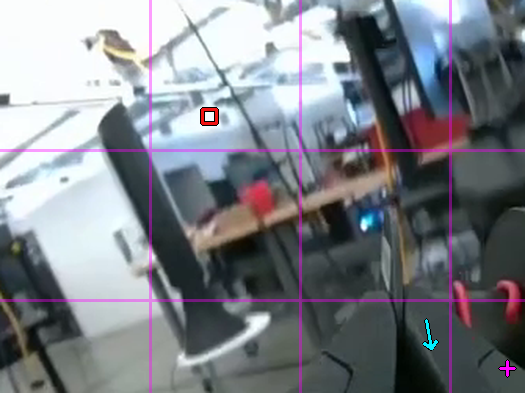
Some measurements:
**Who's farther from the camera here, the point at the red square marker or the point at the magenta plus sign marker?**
point at the red square marker

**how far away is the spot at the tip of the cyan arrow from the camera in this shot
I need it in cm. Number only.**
7

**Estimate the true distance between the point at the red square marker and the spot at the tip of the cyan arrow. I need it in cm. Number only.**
552

